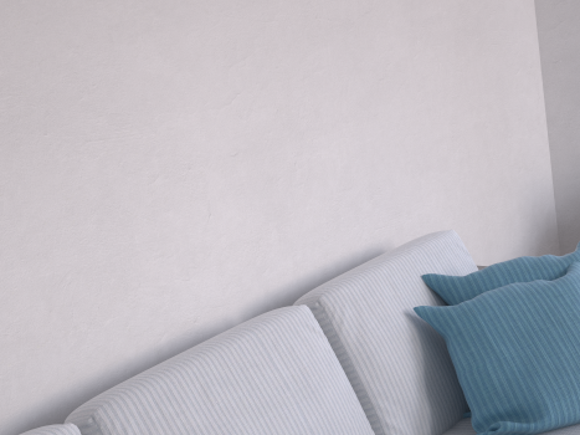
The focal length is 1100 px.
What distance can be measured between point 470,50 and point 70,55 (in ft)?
5.33

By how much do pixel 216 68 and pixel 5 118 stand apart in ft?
1.94

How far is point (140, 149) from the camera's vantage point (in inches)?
83.1

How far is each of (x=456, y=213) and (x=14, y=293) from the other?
166 centimetres

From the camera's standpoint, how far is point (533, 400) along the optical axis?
230 centimetres

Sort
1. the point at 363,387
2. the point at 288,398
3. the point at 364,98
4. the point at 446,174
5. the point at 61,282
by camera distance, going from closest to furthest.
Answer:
1. the point at 61,282
2. the point at 288,398
3. the point at 363,387
4. the point at 364,98
5. the point at 446,174

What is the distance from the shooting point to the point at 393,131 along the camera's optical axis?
2909mm

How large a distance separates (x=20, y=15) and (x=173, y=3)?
410 millimetres

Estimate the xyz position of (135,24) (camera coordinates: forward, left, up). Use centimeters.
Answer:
(211, 30, 37)

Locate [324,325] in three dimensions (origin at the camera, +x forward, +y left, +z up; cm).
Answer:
(229, -7, -22)

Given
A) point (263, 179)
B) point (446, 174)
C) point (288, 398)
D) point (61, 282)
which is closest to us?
point (61, 282)

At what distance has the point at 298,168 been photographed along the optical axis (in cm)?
255

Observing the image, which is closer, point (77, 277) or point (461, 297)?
point (77, 277)

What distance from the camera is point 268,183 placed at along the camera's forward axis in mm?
2451

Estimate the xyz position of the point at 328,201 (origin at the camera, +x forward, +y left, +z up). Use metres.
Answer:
(2.65, -0.09, 0.04)

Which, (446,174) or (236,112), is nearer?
(236,112)

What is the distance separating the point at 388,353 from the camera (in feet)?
7.66

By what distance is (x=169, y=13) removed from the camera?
2188mm

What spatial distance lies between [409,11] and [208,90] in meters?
0.91

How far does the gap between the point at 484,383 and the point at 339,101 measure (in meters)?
0.78

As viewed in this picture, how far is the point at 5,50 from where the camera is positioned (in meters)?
1.84

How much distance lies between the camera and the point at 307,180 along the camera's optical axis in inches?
102

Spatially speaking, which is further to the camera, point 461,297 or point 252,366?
point 461,297
